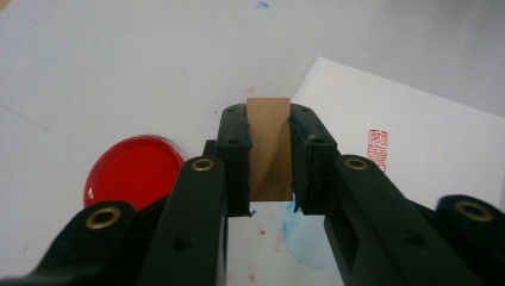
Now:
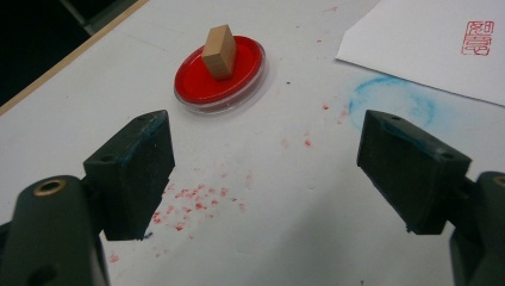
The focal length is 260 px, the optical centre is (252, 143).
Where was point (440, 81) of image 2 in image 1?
hidden
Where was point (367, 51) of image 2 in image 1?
hidden
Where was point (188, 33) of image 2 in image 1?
[78, 104]
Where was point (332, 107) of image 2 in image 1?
[268, 232]
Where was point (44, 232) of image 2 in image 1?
on the gripper
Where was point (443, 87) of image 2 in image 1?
hidden
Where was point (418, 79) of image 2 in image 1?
hidden
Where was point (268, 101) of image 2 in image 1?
hidden
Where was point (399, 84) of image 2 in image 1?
hidden
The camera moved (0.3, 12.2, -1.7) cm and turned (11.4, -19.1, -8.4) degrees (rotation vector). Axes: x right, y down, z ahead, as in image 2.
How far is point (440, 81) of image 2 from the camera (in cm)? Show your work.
Same point in image 1: hidden, so can't triangulate
Depth ≈ 15.2 cm
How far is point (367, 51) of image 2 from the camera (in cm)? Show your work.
Same point in image 1: hidden, so can't triangulate
Depth ≈ 18.3 cm
